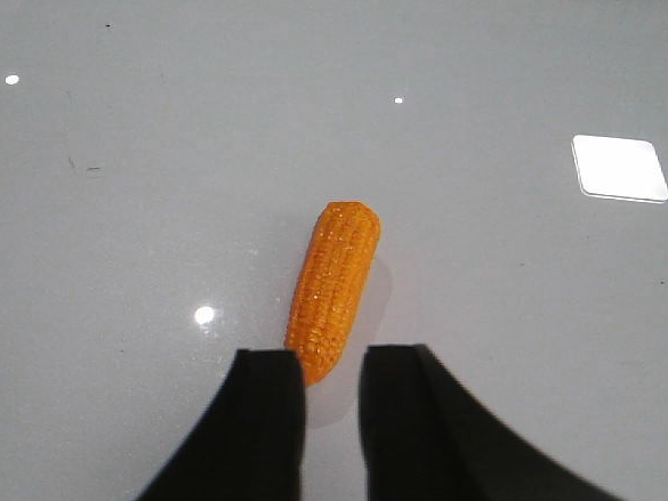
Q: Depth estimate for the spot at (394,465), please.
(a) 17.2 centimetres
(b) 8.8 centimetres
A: (b) 8.8 centimetres
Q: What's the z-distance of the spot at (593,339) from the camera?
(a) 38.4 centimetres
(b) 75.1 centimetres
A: (a) 38.4 centimetres
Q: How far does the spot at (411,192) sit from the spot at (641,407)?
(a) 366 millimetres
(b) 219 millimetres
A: (b) 219 millimetres
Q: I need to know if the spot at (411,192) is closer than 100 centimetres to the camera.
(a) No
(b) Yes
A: (b) Yes
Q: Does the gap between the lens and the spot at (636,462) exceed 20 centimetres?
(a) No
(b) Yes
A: (b) Yes
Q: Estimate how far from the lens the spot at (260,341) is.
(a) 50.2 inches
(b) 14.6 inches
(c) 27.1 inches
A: (b) 14.6 inches
